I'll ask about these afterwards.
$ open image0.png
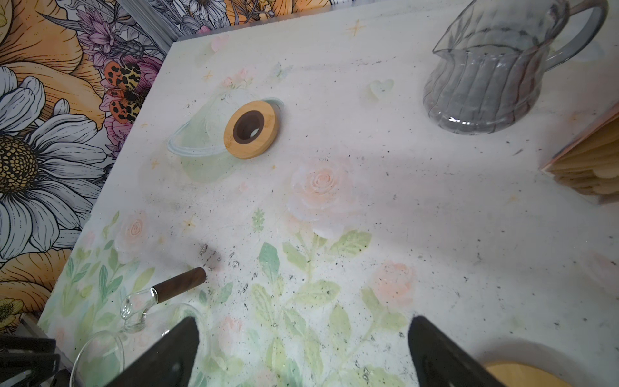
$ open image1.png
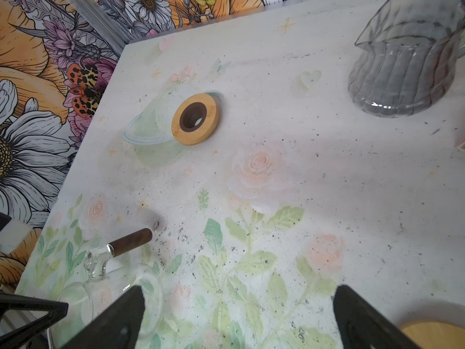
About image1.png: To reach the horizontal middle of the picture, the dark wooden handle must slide right.
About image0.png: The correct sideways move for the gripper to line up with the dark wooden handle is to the left.
